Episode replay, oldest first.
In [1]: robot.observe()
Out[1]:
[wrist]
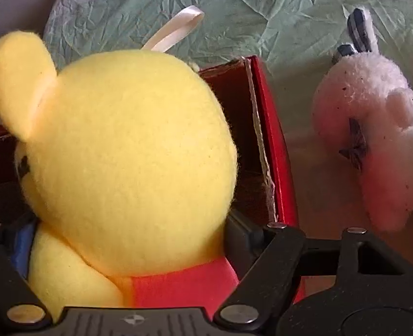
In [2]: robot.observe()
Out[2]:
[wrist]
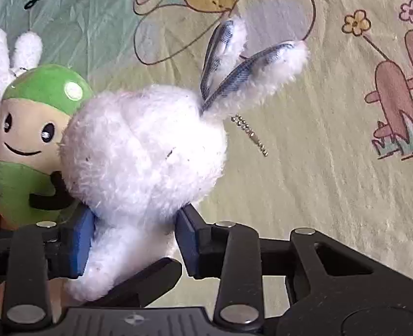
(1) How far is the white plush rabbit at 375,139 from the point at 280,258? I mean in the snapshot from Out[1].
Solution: 14.3 centimetres.
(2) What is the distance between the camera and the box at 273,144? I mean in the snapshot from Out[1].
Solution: 15.6 centimetres.
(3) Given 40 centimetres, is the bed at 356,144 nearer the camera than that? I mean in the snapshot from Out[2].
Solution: Yes.
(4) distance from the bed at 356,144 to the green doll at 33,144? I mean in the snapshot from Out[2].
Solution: 20.0 centimetres.
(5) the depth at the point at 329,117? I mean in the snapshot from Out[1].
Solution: 22.4 centimetres.
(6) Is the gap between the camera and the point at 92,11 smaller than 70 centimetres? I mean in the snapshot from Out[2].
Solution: Yes.
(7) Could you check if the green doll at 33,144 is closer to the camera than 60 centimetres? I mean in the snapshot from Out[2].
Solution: Yes.
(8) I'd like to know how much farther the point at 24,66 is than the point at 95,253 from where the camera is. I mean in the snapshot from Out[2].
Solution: 17.6 centimetres.
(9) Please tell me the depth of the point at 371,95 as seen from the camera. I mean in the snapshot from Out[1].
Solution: 19.9 centimetres.
